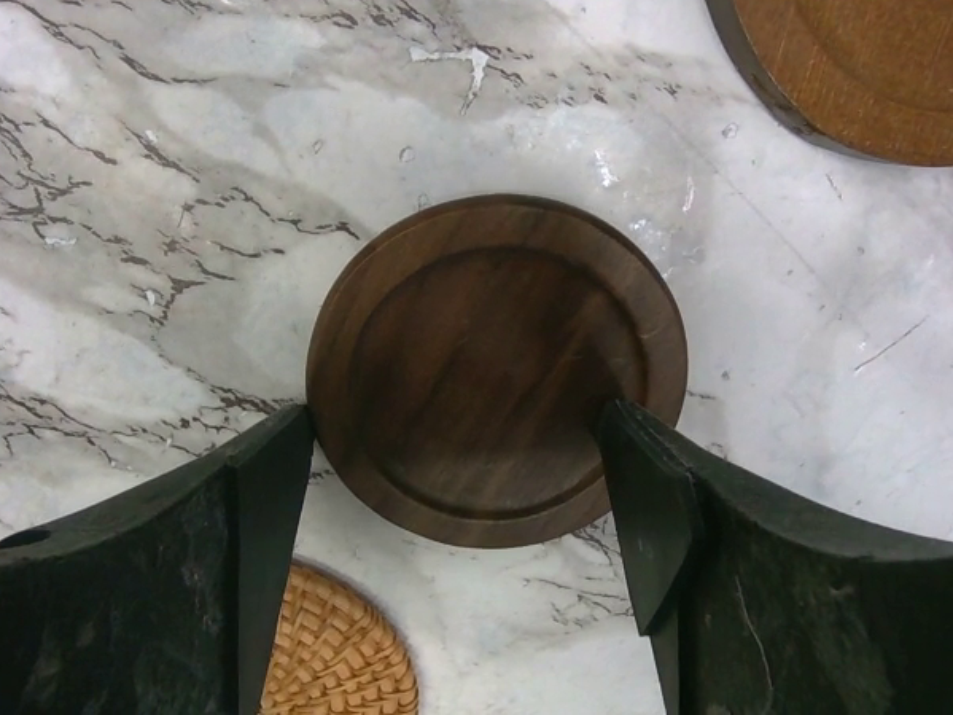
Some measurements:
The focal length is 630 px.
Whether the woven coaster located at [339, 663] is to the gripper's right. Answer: no
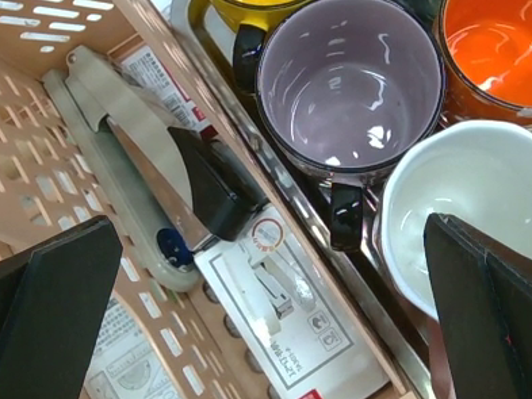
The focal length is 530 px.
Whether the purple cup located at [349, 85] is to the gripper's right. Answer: yes
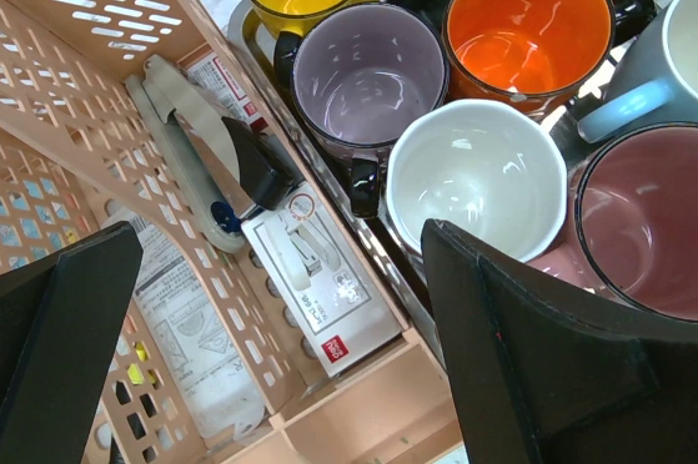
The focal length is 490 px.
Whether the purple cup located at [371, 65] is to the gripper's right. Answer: yes
